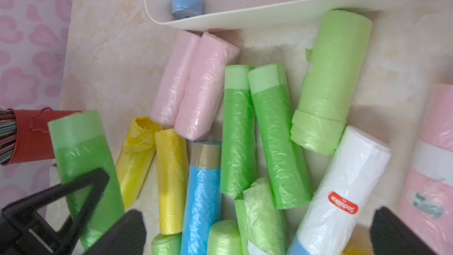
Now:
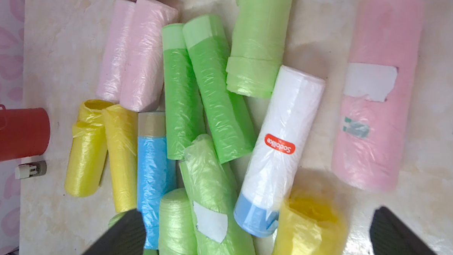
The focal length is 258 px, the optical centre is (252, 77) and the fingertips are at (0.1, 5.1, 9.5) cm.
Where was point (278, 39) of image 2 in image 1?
[347, 101]
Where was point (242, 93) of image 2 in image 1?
[308, 147]
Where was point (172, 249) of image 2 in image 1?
out of view
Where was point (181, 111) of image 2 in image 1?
[240, 150]
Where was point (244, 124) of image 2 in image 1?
[302, 173]
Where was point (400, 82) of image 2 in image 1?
out of view
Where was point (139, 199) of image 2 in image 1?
[186, 225]
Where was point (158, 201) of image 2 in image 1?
[207, 231]
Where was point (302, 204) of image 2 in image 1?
out of view
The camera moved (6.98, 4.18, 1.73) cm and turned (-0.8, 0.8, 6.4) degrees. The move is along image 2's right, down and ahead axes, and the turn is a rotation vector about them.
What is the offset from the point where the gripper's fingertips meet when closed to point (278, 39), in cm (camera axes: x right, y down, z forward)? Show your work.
Match in image 1: (347, 101)
Lens distortion: small
Without the rotation = (347, 101) rotated by (0.8, -0.8, -6.4) degrees = (345, 87)
Shift in x = 345 − 278 = 67 px
Pixels from centre = 345 − 252 = 93 px
Depth = (focal length × move right − pixels from centre × move ahead) ÷ shift = (258 × 6.98 − 93 × 1.73) ÷ 67 = (1800.84 − 160.89) ÷ 67 = 1639.95 ÷ 67 = 24.5 cm
Right of the camera ≈ 2.4 cm
Down from the camera ≈ -3.4 cm
From the fingertips = (right, down, depth) − fingertips = (2.4, -3.4, 24.5) − (0.1, 5.1, 9.5) = (2.3, -8.5, 15.0) cm
Between the fingers? no
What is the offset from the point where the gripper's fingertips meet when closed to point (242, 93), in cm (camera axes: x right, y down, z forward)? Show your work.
Match in image 1: (308, 147)
Lens distortion: small
Without the rotation = (308, 147) rotated by (0.8, -0.8, -6.4) degrees = (311, 137)
Shift in x = 311 − 242 = 69 px
Pixels from centre = 311 − 252 = 59 px
Depth = (focal length × move right − pixels from centre × move ahead) ÷ shift = (258 × 6.98 − 59 × 1.73) ÷ 69 = (1800.84 − 102.07) ÷ 69 = 1698.77 ÷ 69 = 24.6 cm
Right of the camera = (x − centre x) × depth ÷ focal length = (242 − 252) × 24.6 ÷ 258 = -1.0 cm
Down from the camera = (y − centre y) × depth ÷ focal length = (93 − 77) × 24.6 ÷ 258 = 1.5 cm
From the fingertips = (right, down, depth) − fingertips = (-1.0, 1.5, 24.6) − (0.1, 5.1, 9.5) = (-1.1, -3.6, 15.1) cm
Between the fingers? no
